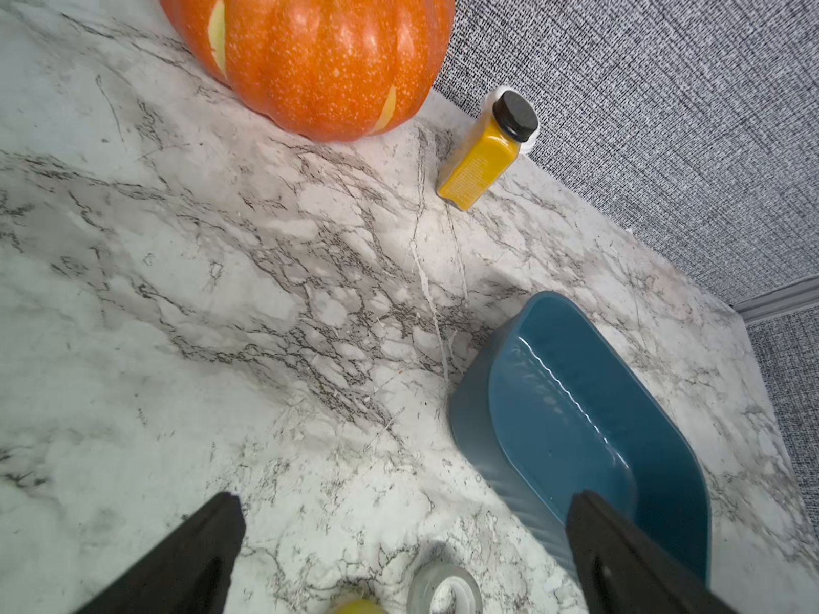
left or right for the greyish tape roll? right
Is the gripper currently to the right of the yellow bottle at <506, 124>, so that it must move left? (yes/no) no
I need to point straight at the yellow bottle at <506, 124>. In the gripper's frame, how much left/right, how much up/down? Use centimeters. right by 9.2 centimeters and up by 9.0 centimeters
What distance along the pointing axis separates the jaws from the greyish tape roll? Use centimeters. approx. 6.1 centimeters
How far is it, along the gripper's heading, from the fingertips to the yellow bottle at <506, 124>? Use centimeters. approx. 26.7 centimeters
